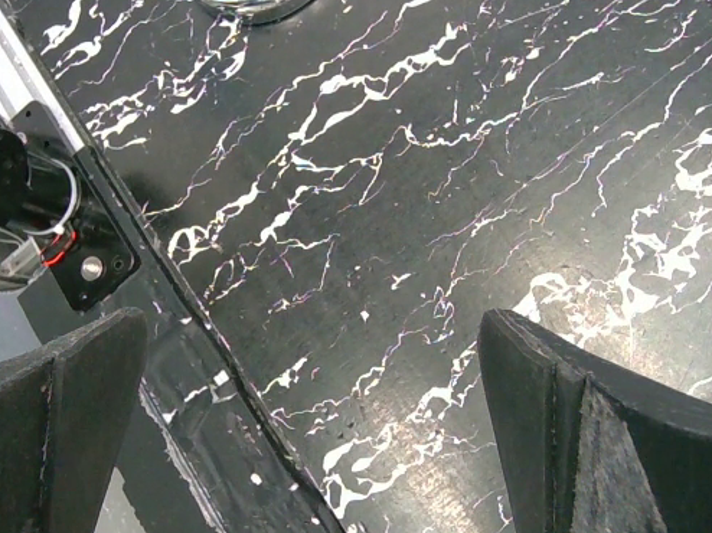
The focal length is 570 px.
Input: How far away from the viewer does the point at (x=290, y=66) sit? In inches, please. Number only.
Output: 17.4
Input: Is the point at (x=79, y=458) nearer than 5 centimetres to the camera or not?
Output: No
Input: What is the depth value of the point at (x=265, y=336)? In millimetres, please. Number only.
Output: 412
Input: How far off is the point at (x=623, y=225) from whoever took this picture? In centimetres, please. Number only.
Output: 36.3
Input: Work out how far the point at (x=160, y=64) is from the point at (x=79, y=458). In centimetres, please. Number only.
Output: 43.6
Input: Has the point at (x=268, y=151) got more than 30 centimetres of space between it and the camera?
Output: Yes
